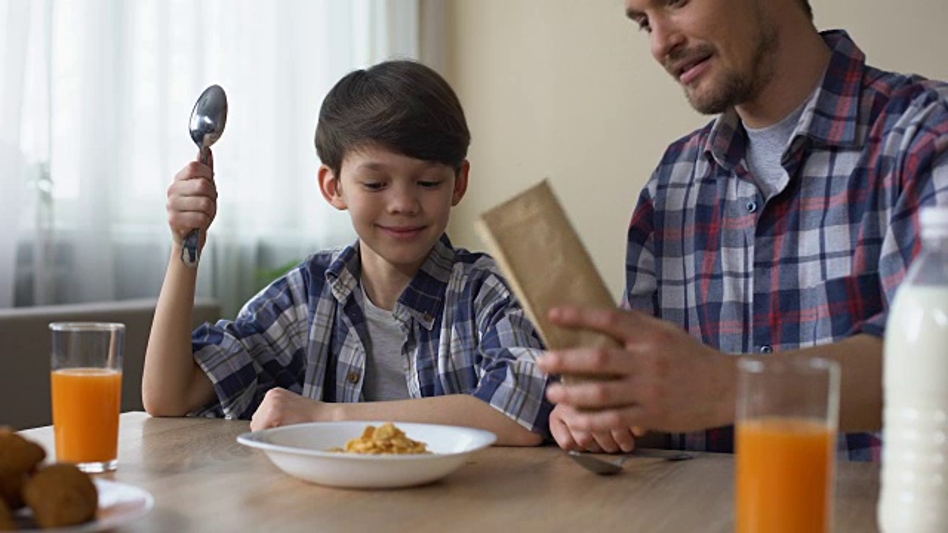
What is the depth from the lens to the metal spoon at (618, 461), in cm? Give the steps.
Edges: (571, 459), (694, 457)
Physical span across the view ≈ 13.7 cm
Apparent span = √((694 - 571)² + (459 - 457)²) = 123 px
Focal length ≈ 1190 px
Depth = focal length × physical span / apparent span = 1190 × 13.7 / 123 = 132.5 cm
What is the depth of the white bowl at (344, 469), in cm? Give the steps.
Edges: (236, 441), (495, 441)
Physical span across the view ≈ 24.6 cm
Apparent span = 495 - 236 = 259 px
Depth = focal length × physical span / apparent span = 1190 × 24.6 / 259 = 113.0 cm
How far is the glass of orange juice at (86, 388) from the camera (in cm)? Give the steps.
Edges: (86, 322), (86, 472)
Physical span across the view ≈ 15.5 cm
Apparent span = 472 - 322 = 150 px
Depth = focal length × physical span / apparent span = 1190 × 15.5 / 150 = 123.0 cm
